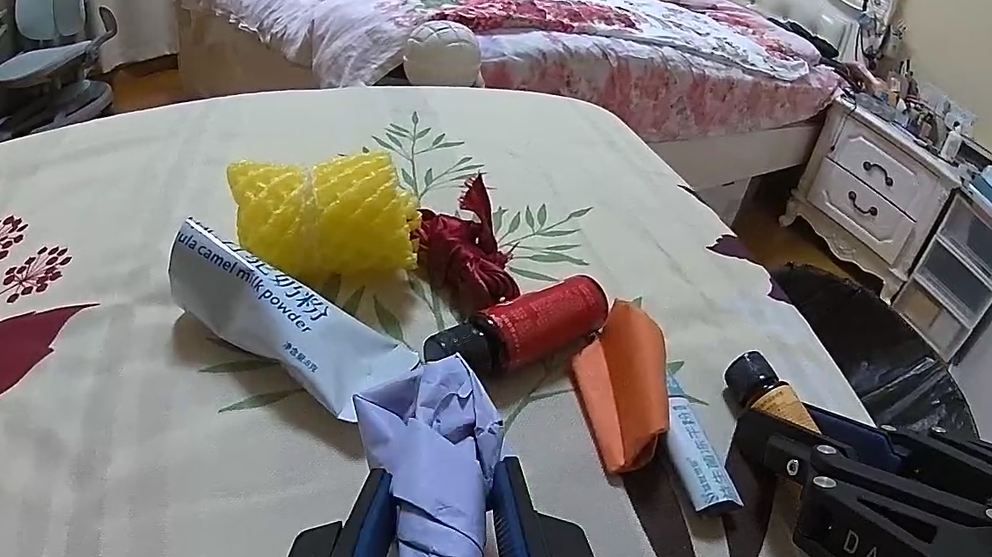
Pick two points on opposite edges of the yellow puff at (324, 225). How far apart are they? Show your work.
Real span ~ 4.3 cm
Edges: (320, 162), (328, 274)
Apparent span = sqrt((328 - 320)**2 + (274 - 162)**2) = 112 px
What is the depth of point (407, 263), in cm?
20.2
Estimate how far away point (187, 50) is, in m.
1.702
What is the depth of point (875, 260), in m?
1.403
